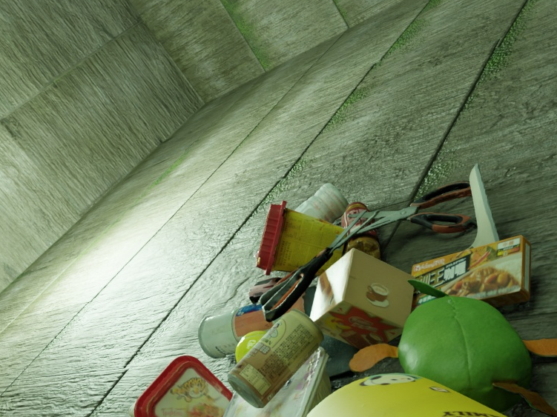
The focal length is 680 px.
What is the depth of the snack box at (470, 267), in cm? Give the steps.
Opposite edges: (412, 277), (530, 247)
Real size parallel to the image plane ~ 14.5 cm
Size in the image = sqrt((530 - 412)**2 + (277 - 247)**2) = 122 px
Depth = focal length * real size / size in the image = 680 * 14.5 / 122 = 80.8 cm
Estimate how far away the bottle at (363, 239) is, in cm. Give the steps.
Opposite edges: (359, 201), (364, 252)
Real size parallel to the image plane ~ 8.4 cm
Size in the image = sqrt((364 - 359)**2 + (252 - 201)**2) = 51 px
Depth = focal length * real size / size in the image = 680 * 8.4 / 51 = 112.0 cm
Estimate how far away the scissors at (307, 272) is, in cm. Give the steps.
Opposite edges: (263, 310), (378, 212)
Real size parallel to the image plane ~ 20.3 cm
Size in the image = sqrt((378 - 263)**2 + (310 - 212)**2) = 151 px
Depth = focal length * real size / size in the image = 680 * 20.3 / 151 = 91.4 cm
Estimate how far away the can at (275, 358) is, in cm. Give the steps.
Opposite edges: (311, 319), (240, 396)
Real size parallel to the image plane ~ 12.4 cm
Size in the image = sqrt((311 - 240)**2 + (396 - 319)**2) = 105 px
Depth = focal length * real size / size in the image = 680 * 12.4 / 105 = 80.3 cm
